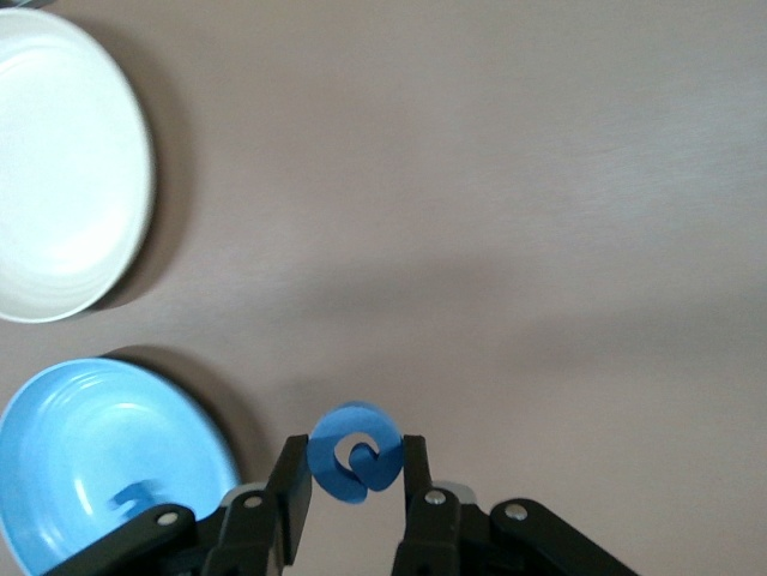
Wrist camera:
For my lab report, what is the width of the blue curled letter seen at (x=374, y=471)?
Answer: 3.0 centimetres
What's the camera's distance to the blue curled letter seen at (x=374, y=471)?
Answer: 14.7 centimetres
